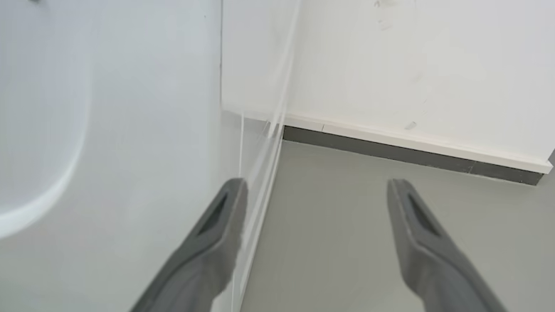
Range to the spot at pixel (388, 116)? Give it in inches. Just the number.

33.1

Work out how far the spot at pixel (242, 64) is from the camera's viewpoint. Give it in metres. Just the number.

0.229

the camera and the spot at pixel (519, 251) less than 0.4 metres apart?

No.

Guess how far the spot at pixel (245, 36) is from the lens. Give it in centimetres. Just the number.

22.2

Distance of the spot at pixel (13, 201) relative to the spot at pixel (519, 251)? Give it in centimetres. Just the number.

82.4

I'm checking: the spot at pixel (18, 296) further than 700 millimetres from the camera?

No.

